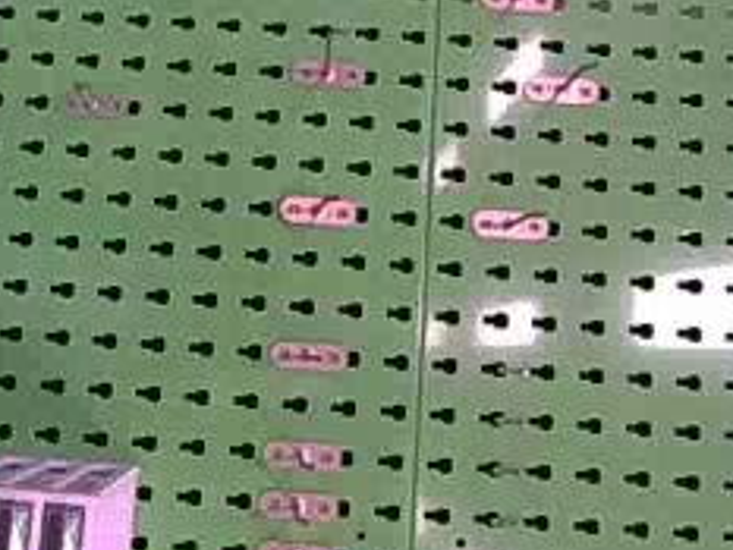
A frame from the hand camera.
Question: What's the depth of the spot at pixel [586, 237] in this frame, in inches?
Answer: 29.2 in

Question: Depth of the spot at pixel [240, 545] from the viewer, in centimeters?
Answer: 67.0 cm

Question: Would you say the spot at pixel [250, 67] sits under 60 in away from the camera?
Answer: Yes

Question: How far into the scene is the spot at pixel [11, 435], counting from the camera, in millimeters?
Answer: 653 mm

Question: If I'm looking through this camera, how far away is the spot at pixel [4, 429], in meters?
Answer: 0.668 m

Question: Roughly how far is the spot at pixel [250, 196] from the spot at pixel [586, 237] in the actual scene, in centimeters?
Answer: 35.4 cm

